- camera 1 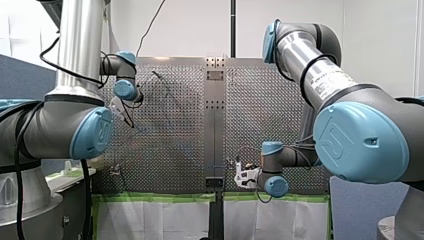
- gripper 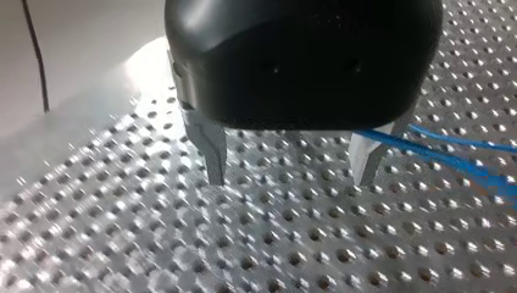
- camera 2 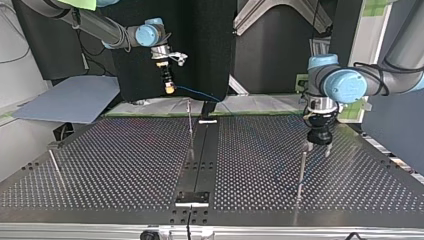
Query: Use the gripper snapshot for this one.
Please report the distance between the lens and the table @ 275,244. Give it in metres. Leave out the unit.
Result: 0.225
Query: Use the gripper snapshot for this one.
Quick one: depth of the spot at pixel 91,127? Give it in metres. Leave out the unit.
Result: 0.294
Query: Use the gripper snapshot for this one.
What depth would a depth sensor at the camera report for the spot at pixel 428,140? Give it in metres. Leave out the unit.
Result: 0.261
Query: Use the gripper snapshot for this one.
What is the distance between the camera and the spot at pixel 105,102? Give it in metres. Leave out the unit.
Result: 0.310
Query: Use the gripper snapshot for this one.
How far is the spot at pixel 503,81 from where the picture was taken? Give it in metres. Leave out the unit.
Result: 0.292
